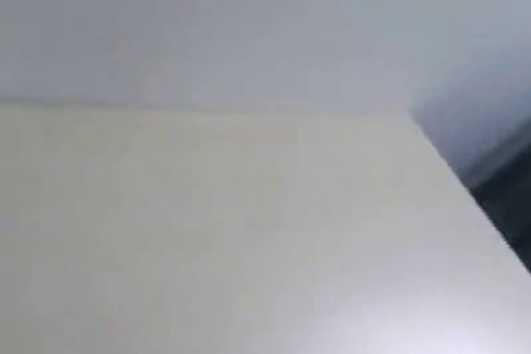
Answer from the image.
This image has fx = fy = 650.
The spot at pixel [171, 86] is 33 mm above the work surface.
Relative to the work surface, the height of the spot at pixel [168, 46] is 80 mm.
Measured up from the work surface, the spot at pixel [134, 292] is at 0 mm.
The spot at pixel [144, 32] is 91 mm above the work surface.
